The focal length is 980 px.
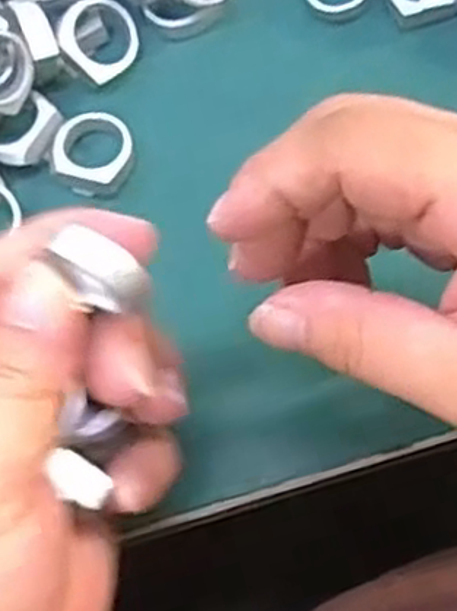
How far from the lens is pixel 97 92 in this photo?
33.6cm

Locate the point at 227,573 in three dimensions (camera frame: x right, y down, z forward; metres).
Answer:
(-0.001, 0.103, 0.370)

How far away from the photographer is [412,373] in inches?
8.52

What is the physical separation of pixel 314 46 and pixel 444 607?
19.9 cm

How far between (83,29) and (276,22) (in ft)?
0.216

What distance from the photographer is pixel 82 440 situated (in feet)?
0.763

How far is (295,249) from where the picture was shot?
0.795 ft

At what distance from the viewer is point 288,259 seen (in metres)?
0.243

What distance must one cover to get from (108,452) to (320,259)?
7.3cm

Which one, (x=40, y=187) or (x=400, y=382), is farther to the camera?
(x=40, y=187)

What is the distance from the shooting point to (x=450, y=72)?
0.327 metres

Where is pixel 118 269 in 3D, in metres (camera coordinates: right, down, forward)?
(-0.022, -0.007, 0.201)

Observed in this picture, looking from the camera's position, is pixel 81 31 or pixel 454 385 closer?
pixel 454 385

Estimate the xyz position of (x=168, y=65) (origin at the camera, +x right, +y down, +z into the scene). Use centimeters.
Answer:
(-2.0, -8.2, 34.1)

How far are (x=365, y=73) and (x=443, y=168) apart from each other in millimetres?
144

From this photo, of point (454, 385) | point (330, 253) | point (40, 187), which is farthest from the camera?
point (40, 187)

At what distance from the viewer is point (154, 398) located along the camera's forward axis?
0.226 metres

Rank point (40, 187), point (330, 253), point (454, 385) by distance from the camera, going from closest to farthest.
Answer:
point (454, 385)
point (330, 253)
point (40, 187)

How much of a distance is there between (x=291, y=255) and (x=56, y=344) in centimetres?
6.4

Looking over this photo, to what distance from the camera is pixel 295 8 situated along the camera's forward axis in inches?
13.48

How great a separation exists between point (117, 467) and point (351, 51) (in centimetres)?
17.4

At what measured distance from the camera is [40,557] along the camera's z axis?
21.0 cm
